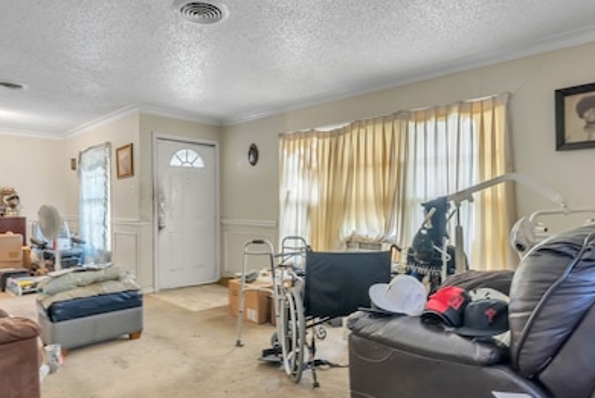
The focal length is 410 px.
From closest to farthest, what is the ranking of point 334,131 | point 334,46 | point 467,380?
point 467,380, point 334,46, point 334,131

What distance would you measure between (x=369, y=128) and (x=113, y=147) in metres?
3.60

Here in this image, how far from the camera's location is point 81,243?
627 centimetres

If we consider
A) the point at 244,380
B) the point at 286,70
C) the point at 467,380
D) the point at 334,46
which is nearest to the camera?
the point at 467,380

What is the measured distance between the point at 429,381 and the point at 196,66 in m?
3.14

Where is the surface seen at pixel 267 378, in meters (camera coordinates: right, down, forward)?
(-0.20, 1.21, 2.72)

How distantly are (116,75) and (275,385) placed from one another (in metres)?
3.12

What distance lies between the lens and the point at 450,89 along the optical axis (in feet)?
12.2

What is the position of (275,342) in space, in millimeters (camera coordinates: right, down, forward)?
(-174, 1103, 3112)

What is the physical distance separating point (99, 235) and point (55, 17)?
4108 mm

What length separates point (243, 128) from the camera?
5.71 meters

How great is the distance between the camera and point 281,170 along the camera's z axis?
16.8 ft

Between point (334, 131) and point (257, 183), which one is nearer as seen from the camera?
point (334, 131)

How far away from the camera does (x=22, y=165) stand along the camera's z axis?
6.62m

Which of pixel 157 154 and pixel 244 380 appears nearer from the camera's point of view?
pixel 244 380

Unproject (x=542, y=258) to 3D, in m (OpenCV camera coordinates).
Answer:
(0.81, 0.20, 1.38)

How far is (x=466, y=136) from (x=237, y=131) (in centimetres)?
324

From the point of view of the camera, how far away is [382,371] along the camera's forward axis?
1644 mm

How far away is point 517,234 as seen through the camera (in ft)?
9.05

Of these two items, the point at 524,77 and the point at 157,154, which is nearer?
the point at 524,77

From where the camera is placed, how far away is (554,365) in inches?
51.4

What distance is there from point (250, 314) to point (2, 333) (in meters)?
2.48

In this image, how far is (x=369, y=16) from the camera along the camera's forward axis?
2710mm
